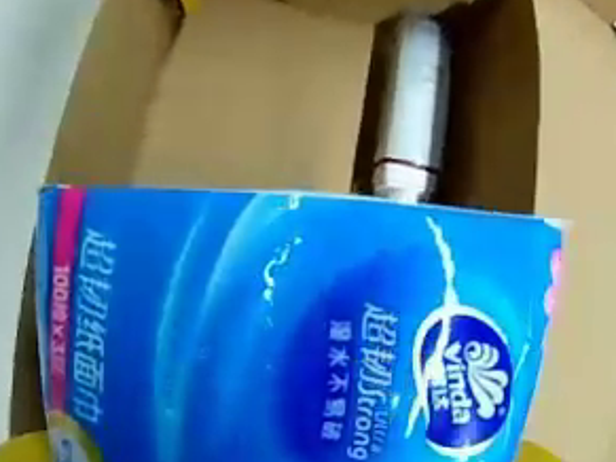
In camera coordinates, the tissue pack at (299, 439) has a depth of 5.8 cm.
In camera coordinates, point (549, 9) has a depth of 15.1 cm.
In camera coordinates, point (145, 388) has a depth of 5.8 cm.
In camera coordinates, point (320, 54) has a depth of 22.3 cm.
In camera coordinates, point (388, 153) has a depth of 19.9 cm.
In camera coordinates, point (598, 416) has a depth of 16.1 cm.
